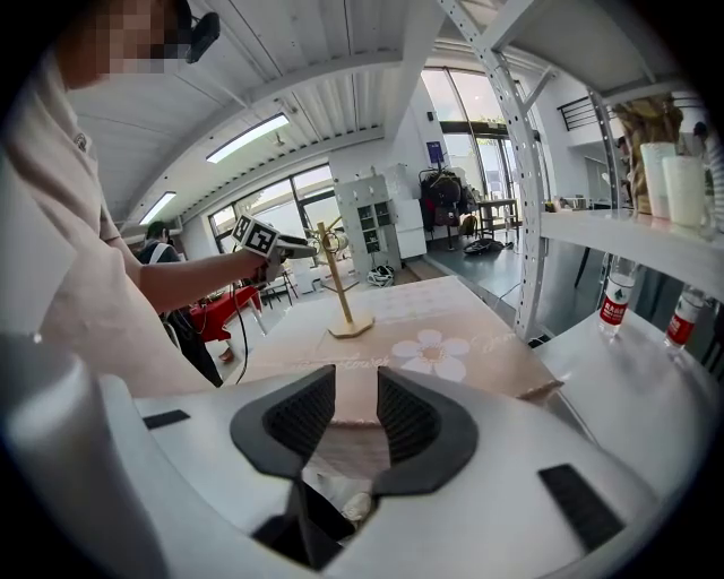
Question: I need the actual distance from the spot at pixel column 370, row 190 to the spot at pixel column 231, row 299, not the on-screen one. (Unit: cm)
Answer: ~274.5 cm

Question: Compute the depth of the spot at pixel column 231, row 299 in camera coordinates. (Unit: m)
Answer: I'd estimate 1.422 m.

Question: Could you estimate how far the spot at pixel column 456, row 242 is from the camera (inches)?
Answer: About 124.5 in.

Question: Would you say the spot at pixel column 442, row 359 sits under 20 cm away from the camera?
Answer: No

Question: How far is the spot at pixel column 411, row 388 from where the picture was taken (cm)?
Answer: It's about 7.4 cm away.

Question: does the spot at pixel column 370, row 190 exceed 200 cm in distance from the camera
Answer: Yes

